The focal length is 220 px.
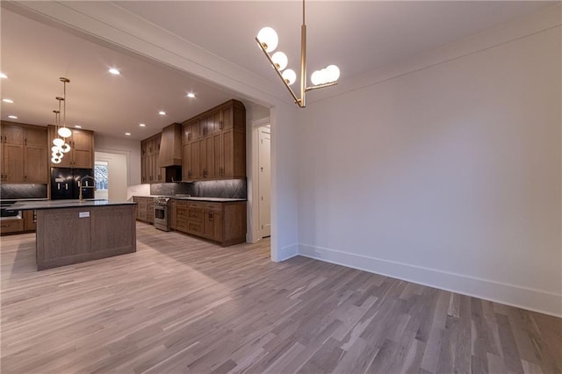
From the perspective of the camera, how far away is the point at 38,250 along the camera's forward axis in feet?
10.6

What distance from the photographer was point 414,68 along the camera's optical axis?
9.09 feet

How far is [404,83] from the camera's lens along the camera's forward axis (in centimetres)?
286

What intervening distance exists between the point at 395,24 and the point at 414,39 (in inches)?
16.0

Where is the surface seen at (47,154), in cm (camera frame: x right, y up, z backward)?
(-673, 95, -632)

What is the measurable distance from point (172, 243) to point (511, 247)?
5.39 metres

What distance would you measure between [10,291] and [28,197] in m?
5.46

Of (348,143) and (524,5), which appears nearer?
(524,5)

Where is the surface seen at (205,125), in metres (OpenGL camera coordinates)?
(-1.87, 1.52, -5.39)

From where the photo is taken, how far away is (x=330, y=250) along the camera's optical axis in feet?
11.7

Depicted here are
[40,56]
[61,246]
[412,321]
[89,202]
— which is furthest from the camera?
[89,202]

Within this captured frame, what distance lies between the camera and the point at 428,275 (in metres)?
2.69

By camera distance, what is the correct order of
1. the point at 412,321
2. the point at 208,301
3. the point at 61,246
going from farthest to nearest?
the point at 61,246 > the point at 208,301 > the point at 412,321

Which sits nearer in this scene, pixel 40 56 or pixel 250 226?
pixel 40 56

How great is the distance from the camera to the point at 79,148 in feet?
21.9

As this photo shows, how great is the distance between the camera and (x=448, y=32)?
7.70 feet

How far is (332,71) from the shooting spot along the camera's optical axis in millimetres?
1763

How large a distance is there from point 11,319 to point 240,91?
3.40 meters

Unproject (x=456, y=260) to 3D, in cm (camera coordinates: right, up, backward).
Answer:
(202, -85, -253)

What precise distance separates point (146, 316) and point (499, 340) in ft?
9.99

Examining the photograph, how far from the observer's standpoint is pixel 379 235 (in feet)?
10.1

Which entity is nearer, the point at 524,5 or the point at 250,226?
the point at 524,5

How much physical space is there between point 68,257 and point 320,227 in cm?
410
